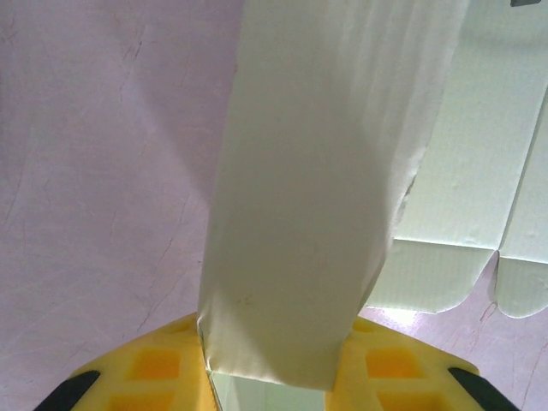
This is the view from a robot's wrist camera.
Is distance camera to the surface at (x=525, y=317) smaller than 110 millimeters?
No
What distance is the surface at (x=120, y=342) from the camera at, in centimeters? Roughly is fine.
20
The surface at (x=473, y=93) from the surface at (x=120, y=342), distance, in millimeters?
240
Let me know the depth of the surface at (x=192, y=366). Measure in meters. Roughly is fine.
0.07
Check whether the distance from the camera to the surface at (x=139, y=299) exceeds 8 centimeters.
Yes
